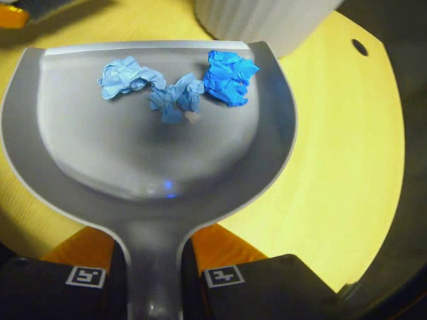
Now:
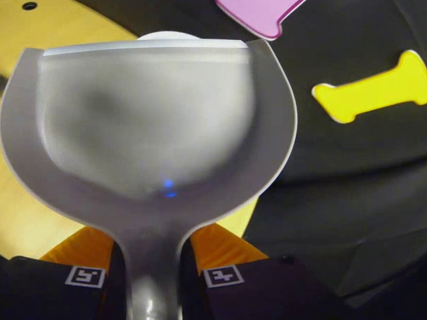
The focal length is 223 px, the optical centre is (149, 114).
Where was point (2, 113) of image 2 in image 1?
moved
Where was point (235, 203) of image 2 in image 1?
on the gripper
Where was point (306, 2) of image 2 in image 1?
out of view
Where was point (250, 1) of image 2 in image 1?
out of view
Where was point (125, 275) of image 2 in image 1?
on the gripper
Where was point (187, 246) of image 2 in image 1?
on the gripper
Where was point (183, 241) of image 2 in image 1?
on the gripper
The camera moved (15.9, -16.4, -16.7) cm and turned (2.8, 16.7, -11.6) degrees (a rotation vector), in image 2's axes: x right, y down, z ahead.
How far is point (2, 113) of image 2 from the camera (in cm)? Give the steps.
Same point in image 1: it moved, so can't triangulate
Depth by eye ≈ 13.3 cm
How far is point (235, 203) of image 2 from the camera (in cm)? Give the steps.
Same point in image 1: it moves with the camera, so can't triangulate
Depth by eye ≈ 11.4 cm
